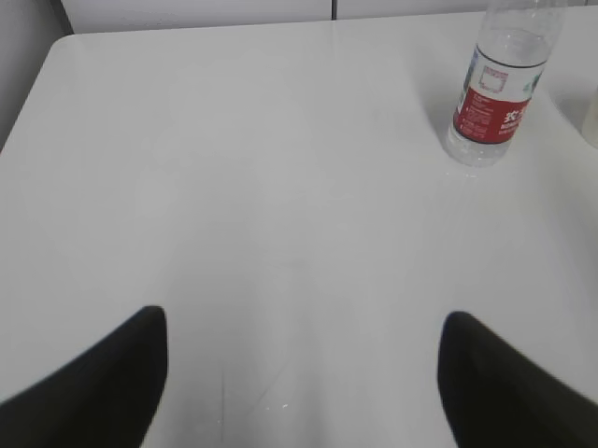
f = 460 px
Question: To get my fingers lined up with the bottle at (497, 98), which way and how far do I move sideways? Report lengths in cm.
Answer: right by 16.5

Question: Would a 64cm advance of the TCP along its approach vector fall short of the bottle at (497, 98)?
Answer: Nope

